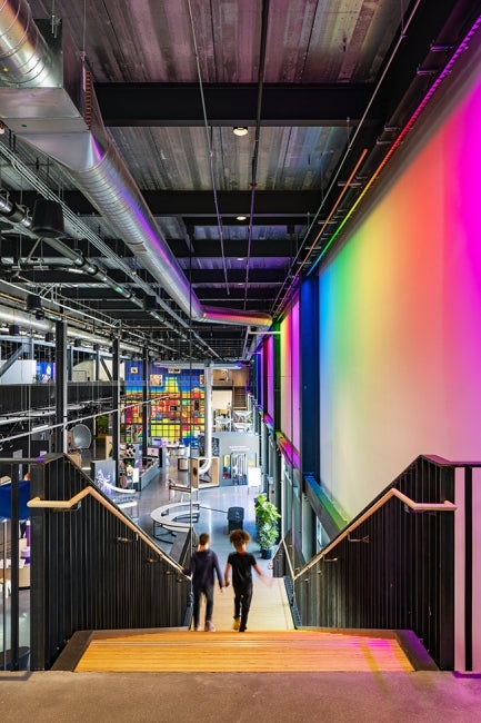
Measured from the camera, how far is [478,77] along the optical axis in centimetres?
276

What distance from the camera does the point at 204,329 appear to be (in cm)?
1828

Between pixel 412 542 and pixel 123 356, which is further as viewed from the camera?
pixel 123 356

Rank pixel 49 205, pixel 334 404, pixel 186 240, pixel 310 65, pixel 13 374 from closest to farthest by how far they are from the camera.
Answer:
pixel 310 65, pixel 49 205, pixel 334 404, pixel 186 240, pixel 13 374

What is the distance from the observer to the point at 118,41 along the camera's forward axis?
333 centimetres

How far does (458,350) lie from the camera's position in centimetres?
305

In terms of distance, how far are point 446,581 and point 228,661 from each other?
115cm

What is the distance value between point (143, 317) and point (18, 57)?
44.0ft

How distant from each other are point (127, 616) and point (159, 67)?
4.17 metres

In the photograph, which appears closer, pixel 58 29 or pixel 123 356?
pixel 58 29

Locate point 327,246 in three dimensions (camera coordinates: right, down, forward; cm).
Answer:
(118, -157, 646)

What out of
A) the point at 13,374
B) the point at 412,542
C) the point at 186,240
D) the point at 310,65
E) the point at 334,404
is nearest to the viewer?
the point at 412,542

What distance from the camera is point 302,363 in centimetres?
819

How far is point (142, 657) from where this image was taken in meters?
2.42

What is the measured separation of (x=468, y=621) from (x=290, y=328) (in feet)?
28.3

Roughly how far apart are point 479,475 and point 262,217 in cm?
504

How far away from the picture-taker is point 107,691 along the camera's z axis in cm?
197

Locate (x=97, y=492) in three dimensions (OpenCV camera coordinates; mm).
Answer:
(-843, 768, 2779)

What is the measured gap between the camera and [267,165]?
539 centimetres

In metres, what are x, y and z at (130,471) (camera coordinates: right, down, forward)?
(-4.73, 4.70, 20.31)

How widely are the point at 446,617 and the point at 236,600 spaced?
12.6 ft

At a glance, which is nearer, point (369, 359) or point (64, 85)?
point (64, 85)

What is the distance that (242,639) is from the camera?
10.3ft
